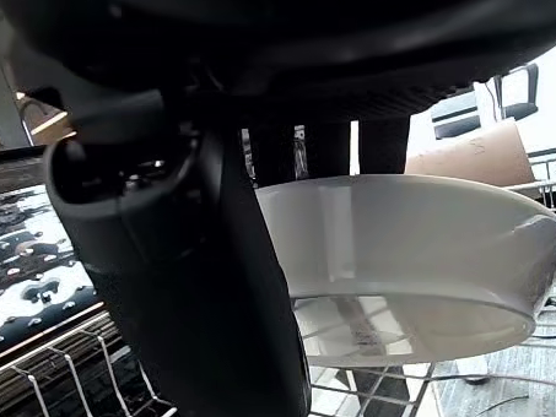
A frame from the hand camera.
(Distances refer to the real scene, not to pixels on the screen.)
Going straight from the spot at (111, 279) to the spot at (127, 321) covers 0.011 metres.
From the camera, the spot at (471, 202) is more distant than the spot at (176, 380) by 0.039 metres.
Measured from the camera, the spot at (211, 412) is 0.077 metres away.
